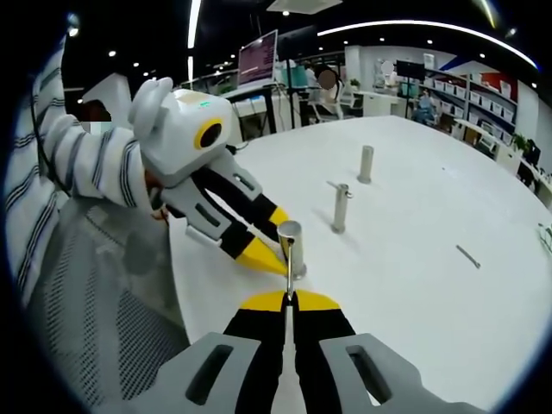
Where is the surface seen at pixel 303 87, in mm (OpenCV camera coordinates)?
(187, -1269, 1568)

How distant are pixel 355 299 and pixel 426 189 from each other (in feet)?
0.87

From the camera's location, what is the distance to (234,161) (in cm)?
16.8

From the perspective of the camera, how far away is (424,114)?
264.4 centimetres

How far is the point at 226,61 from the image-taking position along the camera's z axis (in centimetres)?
374.5

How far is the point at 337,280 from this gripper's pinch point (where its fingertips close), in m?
0.07

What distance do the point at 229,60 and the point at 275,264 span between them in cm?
588.4

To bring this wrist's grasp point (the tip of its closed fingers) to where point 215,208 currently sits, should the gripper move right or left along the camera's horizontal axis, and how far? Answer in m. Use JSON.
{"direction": "left", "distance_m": 0.061}

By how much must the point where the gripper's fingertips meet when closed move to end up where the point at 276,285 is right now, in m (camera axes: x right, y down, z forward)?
(-0.013, 0.014, 0.048)

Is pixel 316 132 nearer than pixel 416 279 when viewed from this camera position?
No

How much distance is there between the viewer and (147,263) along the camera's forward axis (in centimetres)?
18.0

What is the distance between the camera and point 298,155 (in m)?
0.41

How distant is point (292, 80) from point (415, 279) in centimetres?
198.6

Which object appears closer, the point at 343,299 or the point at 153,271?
the point at 343,299

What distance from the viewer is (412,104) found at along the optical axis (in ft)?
9.12

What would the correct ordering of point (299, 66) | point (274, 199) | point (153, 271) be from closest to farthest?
point (153, 271) < point (274, 199) < point (299, 66)

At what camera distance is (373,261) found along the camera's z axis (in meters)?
0.18

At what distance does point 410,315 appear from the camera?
0.404 feet

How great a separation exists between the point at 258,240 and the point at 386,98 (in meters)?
3.70

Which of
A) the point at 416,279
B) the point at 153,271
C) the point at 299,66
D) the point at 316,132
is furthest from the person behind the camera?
the point at 299,66

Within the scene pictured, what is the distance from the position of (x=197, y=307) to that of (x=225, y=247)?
8.2 cm

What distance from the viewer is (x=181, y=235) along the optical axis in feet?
0.80

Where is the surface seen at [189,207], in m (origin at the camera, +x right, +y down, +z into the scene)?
(-0.077, -0.003, 0.134)

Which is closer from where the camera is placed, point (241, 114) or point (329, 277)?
point (329, 277)

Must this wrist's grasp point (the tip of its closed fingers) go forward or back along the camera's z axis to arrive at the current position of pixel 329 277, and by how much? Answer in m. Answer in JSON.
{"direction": "forward", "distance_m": 0.049}

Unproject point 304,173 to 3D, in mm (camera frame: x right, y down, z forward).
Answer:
(38, -71, 342)

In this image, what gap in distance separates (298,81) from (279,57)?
0.39 m
